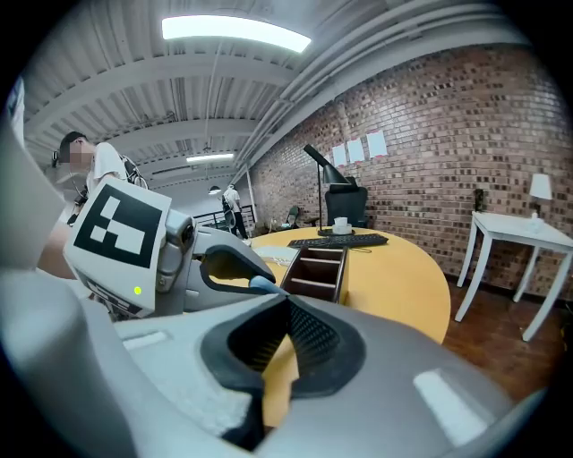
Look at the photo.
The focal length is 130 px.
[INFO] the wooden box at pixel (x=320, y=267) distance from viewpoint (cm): 26
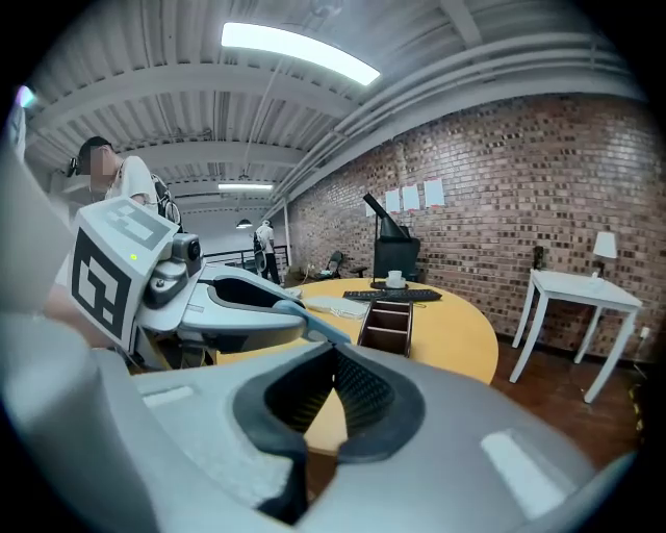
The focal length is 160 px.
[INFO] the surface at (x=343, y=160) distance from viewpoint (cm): 253
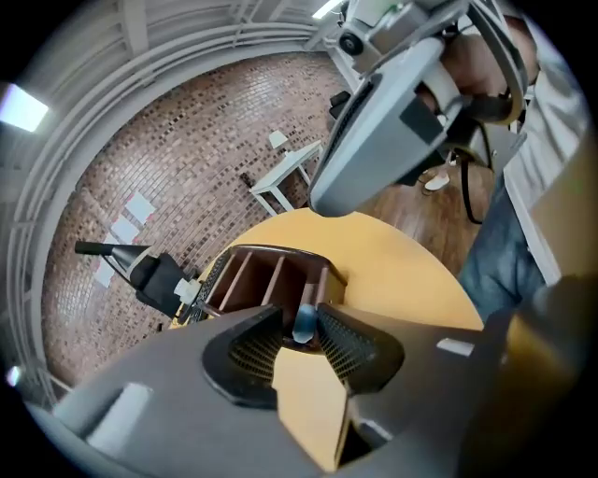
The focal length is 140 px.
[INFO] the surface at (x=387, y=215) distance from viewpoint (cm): 120
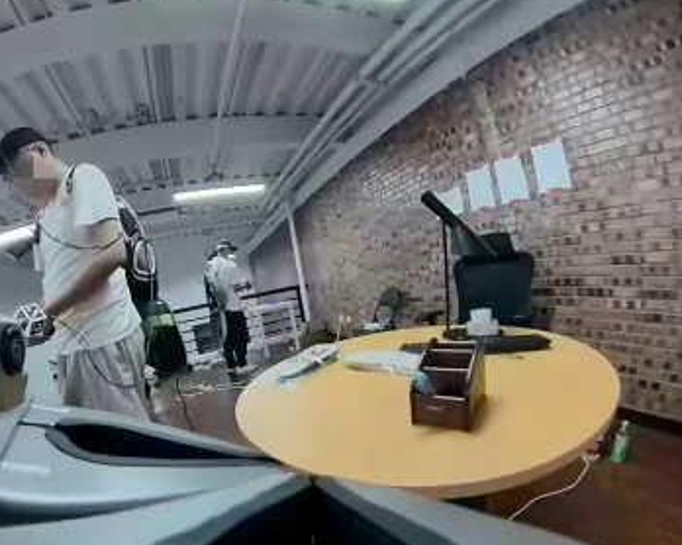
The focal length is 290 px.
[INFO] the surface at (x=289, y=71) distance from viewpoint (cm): 265
